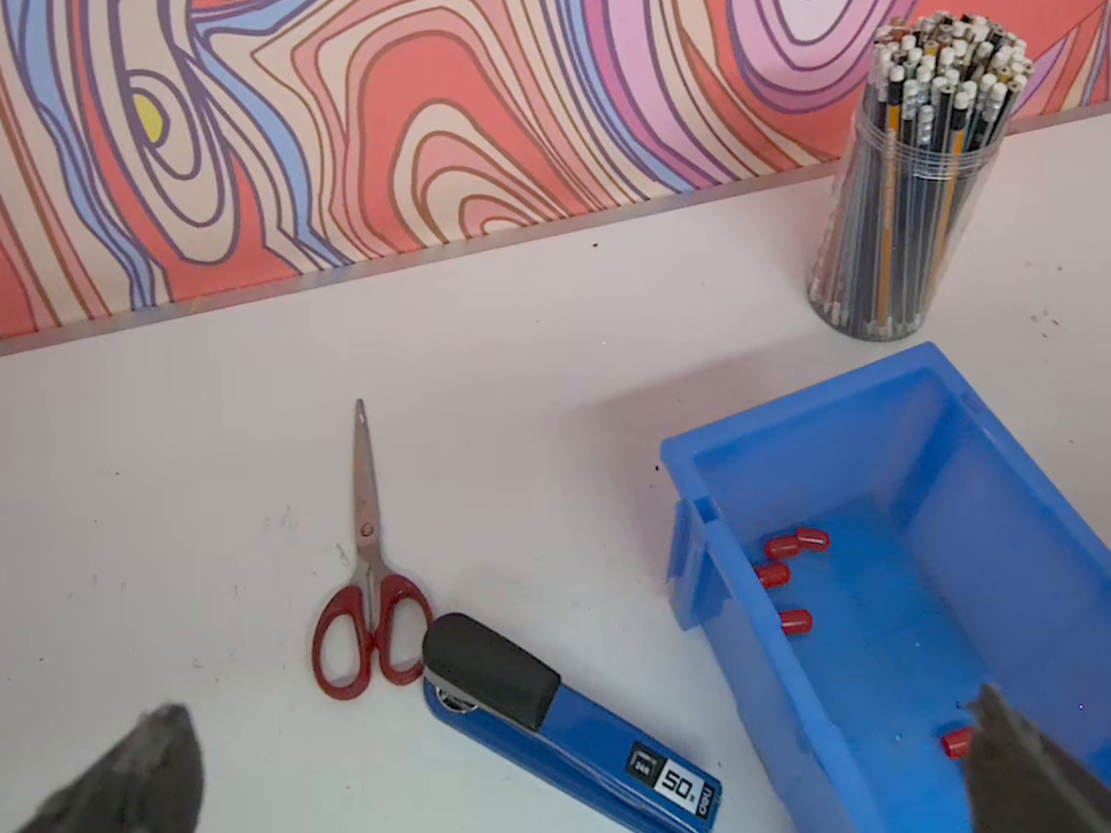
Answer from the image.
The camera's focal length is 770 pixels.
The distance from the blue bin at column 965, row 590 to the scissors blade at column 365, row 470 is 34 centimetres.
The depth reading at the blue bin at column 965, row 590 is 40 centimetres.
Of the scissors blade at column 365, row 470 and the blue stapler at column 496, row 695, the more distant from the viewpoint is the scissors blade.
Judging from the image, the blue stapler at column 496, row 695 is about 14 centimetres long.
